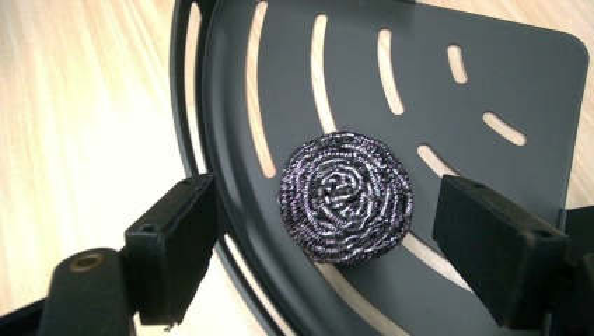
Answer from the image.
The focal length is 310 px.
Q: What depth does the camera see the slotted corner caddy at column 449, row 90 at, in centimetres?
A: Somewhere near 17.0cm.
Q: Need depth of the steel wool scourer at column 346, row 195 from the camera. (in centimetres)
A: 12.1cm from the camera.
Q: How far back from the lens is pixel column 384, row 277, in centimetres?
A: It's 15.0cm away.
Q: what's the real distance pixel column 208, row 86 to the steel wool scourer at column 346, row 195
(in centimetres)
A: 11.4cm
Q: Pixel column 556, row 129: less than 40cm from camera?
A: Yes
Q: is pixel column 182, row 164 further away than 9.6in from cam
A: No
